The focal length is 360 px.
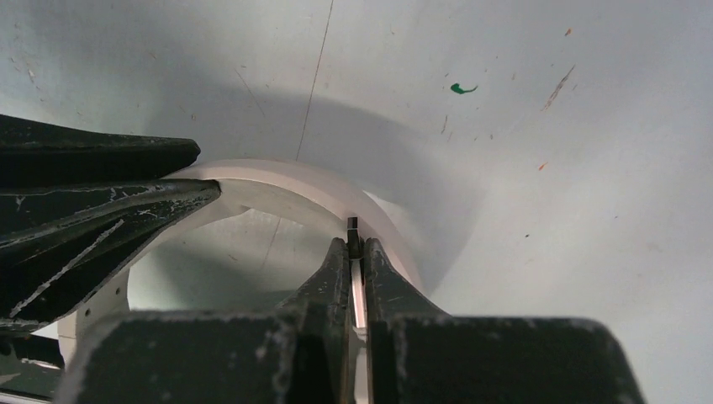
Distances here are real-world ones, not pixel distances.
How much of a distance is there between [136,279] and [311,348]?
0.233 m

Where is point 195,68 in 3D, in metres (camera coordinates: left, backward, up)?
(0.077, -0.168, 0.063)

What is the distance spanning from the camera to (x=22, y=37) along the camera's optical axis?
0.161m

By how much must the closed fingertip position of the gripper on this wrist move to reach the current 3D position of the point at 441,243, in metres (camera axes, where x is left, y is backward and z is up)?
(-0.050, -0.066, -0.007)

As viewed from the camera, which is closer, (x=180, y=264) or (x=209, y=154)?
(x=209, y=154)

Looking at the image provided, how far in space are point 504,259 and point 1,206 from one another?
227 millimetres

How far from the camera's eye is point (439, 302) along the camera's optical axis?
0.782ft

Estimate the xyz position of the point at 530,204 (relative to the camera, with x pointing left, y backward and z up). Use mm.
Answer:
(-96, -203, -1)

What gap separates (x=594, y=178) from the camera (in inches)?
7.71

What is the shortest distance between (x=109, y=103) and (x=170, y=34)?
48 mm

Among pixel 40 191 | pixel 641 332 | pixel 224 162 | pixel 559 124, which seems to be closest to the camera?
pixel 40 191

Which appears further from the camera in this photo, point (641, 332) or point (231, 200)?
point (641, 332)

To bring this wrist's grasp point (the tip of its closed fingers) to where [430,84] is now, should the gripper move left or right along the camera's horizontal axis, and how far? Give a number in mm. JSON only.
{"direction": "right", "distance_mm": 35}

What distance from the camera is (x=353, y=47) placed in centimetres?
16.4

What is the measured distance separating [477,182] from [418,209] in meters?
0.035

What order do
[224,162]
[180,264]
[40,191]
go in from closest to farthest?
[40,191] < [224,162] < [180,264]

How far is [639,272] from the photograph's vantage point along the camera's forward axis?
227mm

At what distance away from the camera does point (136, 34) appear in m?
0.161

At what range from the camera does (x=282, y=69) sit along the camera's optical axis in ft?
0.553

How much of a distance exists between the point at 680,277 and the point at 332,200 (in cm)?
23.6

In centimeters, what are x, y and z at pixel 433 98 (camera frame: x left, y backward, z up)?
(-3.6, -17.5, 5.0)

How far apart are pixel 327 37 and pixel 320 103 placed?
0.030m

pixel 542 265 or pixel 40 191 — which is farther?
pixel 542 265

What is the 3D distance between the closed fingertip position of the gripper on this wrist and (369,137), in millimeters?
62

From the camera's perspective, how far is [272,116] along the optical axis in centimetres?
17.9

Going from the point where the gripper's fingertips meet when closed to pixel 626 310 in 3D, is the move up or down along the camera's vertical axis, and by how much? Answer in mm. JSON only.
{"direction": "down", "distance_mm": 56}

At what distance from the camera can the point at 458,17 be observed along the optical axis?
15.8 cm
